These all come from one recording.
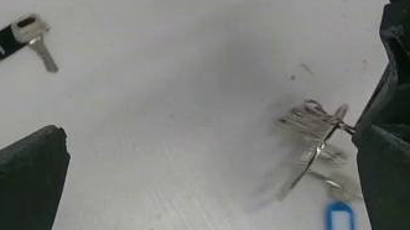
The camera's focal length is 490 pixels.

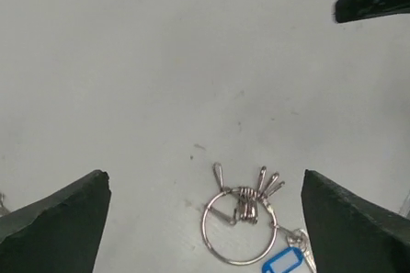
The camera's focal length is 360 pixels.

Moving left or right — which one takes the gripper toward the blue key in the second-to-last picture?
Right.

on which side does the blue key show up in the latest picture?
Right.

